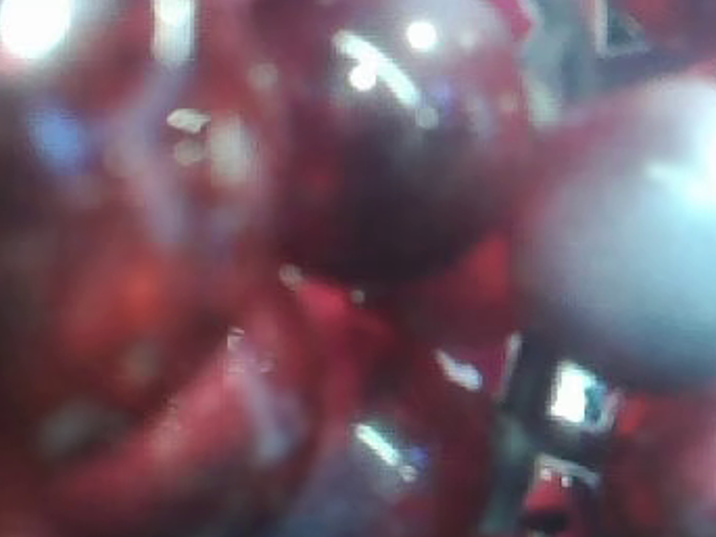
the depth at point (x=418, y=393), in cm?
8.1
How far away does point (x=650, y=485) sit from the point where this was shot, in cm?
7.7
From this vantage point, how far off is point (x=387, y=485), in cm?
7.8
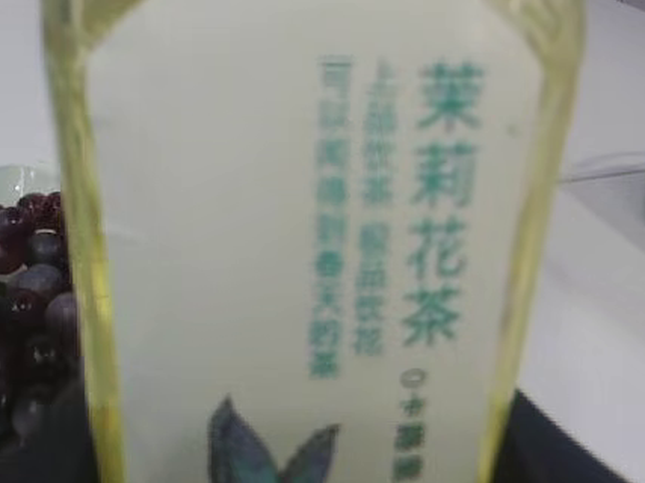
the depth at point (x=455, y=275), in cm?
7.3
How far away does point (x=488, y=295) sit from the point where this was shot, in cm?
7.6
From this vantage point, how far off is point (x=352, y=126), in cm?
6.5
